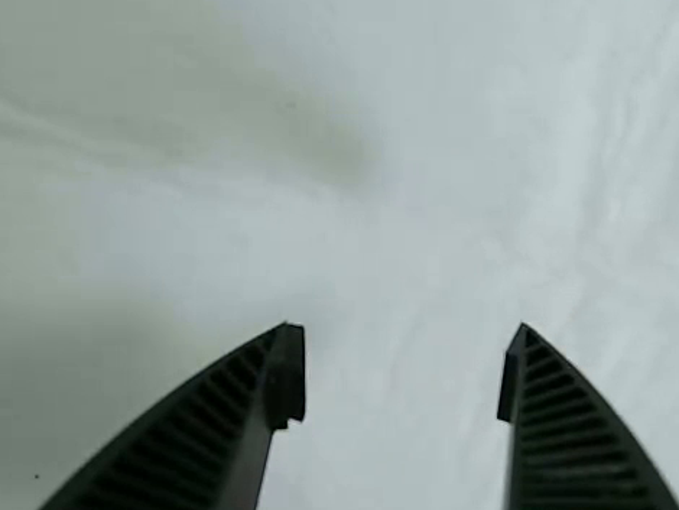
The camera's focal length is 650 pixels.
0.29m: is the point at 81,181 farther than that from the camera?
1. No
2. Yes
1
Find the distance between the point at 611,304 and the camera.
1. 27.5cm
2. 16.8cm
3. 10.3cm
2
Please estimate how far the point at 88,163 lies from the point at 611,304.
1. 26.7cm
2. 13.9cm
2
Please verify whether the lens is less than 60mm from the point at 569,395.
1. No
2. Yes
1
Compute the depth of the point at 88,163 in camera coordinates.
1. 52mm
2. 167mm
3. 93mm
2
